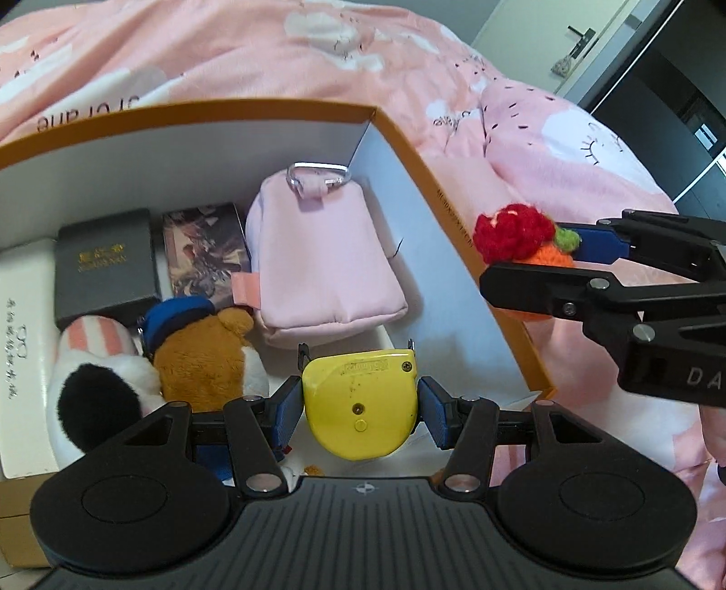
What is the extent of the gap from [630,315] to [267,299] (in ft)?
0.551

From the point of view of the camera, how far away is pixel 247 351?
155 millimetres

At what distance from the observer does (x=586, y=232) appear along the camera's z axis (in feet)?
0.438

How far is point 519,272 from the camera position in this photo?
0.380 feet

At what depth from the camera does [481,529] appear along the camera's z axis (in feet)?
0.152

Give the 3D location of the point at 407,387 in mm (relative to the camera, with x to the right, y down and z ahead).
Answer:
(17, 34, 132)

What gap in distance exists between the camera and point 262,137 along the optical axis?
0.634 ft

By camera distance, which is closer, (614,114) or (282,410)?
(282,410)

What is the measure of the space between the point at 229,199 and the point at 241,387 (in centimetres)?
15.1

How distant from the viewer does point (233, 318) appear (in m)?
0.162

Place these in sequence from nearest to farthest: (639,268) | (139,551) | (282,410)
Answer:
(139,551) → (282,410) → (639,268)

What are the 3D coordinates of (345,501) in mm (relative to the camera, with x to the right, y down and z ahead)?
(-4, 37, 55)

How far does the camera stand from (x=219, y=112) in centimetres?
16.2

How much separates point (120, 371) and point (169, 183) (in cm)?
13.1

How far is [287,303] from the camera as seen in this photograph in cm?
18.4

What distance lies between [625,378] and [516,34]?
98.39 inches

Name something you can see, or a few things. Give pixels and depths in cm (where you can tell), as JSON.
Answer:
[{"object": "pink duvet", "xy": [272, 50], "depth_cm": 30.1}, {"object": "pink pouch", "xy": [322, 259], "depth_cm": 20.5}, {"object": "picture card box", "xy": [204, 250], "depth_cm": 20.8}, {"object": "yellow tape measure", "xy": [361, 404], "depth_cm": 13.0}, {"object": "dark grey case", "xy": [107, 268], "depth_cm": 16.3}, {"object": "white case", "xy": [23, 345]}]

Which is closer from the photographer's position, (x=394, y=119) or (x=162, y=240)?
(x=162, y=240)
